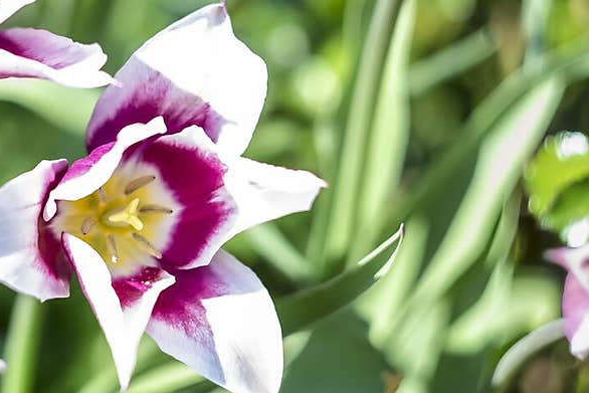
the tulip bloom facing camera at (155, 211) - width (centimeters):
8
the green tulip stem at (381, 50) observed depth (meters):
0.51
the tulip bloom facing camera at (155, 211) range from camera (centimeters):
46
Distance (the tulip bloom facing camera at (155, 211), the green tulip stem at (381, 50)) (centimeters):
8
